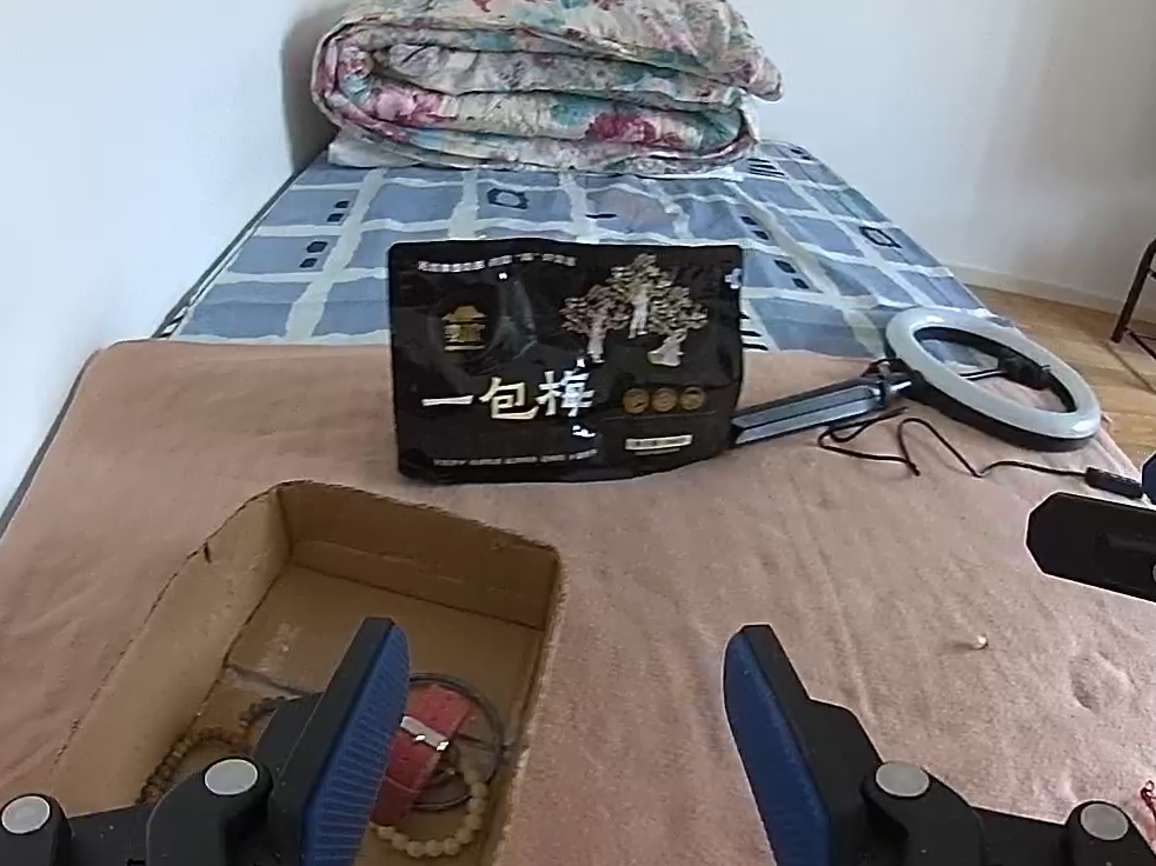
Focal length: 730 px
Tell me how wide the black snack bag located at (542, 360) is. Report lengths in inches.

6.2 inches.

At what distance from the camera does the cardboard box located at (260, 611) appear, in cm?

36.6 centimeters.

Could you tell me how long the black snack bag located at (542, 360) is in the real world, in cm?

23.2 centimeters.

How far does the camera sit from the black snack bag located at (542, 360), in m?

0.464 meters.

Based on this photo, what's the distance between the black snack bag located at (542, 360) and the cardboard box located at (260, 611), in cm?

23.1 centimeters.

